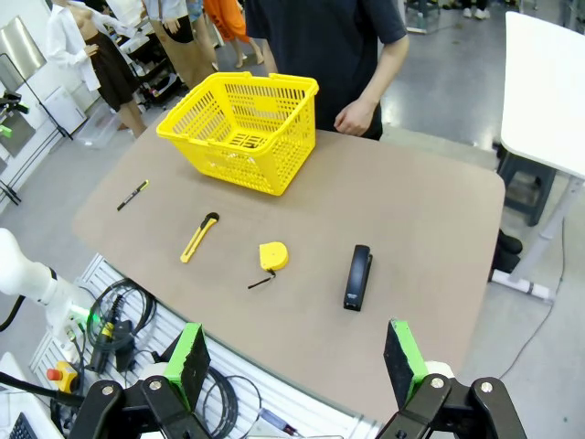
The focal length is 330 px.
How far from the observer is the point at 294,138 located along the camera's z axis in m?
0.72

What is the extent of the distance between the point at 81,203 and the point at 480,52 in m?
3.90

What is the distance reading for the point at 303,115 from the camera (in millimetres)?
713

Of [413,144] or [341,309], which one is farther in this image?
[413,144]

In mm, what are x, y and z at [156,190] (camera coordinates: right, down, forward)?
(-402, -114, 923)

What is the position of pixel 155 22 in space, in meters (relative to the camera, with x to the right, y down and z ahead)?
(-0.896, -1.351, 1.747)

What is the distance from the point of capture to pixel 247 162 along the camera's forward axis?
0.68 meters

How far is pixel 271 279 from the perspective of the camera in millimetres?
675

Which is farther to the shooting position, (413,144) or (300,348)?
(413,144)

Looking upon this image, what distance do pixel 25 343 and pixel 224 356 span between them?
7.375 feet

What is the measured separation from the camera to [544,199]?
4.387 feet

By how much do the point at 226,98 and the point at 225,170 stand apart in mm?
253

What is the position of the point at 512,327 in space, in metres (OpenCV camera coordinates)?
(1.019, 0.458, 1.262)

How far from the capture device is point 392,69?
77.9 cm

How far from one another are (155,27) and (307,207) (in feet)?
6.24

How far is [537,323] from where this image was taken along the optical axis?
1228 millimetres

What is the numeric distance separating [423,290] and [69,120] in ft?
14.00

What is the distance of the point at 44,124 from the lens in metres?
3.15

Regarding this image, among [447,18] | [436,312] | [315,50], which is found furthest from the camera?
[447,18]

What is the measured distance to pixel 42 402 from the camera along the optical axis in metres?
0.72

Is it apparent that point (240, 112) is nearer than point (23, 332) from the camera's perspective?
Yes

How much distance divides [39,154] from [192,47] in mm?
2814

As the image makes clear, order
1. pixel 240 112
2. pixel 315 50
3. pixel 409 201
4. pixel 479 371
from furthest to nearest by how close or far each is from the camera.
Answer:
pixel 479 371
pixel 240 112
pixel 315 50
pixel 409 201
